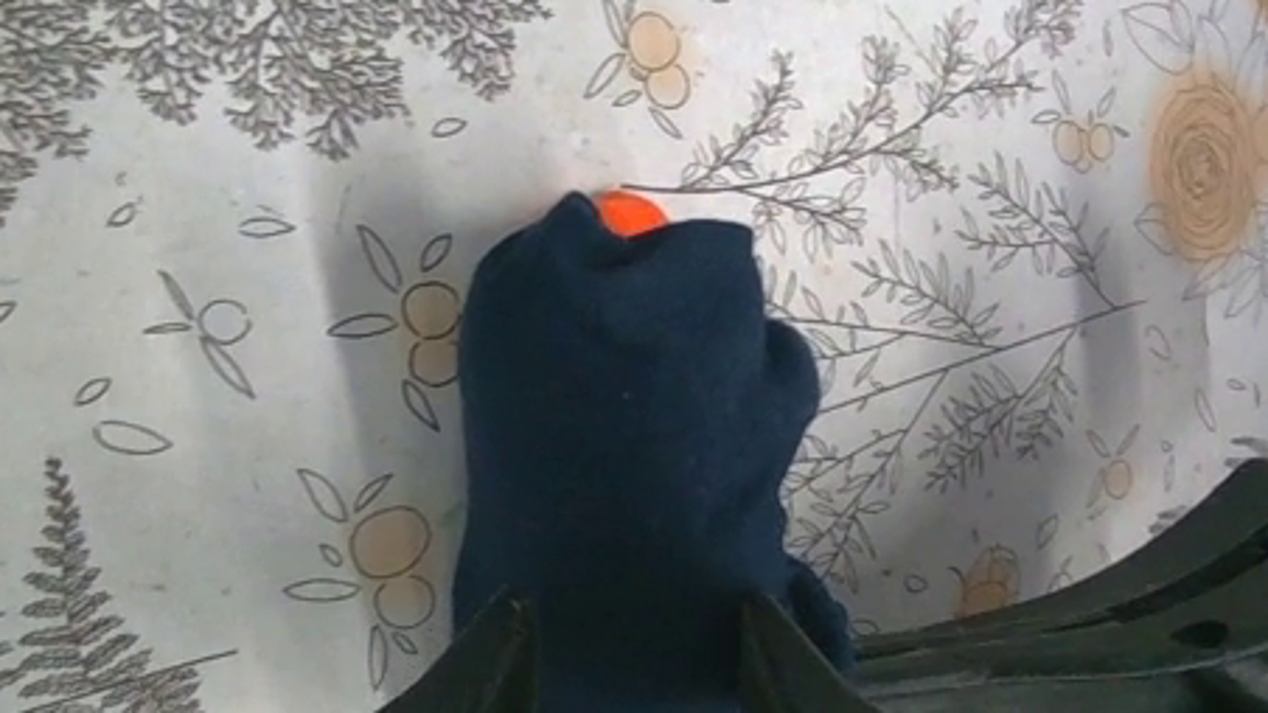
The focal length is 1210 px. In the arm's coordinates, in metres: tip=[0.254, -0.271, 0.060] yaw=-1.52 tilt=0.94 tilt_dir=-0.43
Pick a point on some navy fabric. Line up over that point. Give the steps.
Navy fabric: at (641, 385)
Where the gripper would land: (642, 614)
Gap right in the image ≈ -0.001 m
Gap up in the image ≈ 0.028 m
Image right, in the arm's axes = (cos(yaw), sin(yaw)) = (cos(-1.52), sin(-1.52)) = (0.051, -0.999)
Image up, in the arm's axes = (-sin(yaw), cos(yaw)) = (0.999, 0.051)
Move = gap right * image right + gap up * image up = -0.001 * (0.051, -0.999) + 0.028 * (0.999, 0.051) = (0.028, 0.002) m
Goal = tip + move = (0.254, -0.271) + (0.028, 0.002) = (0.282, -0.269) m
Length of the move = sqrt(0.028^2 + 0.002^2) = 0.028 m
Lined up before the move (within 0.02 m)? 0.028 >= 0.02, so no
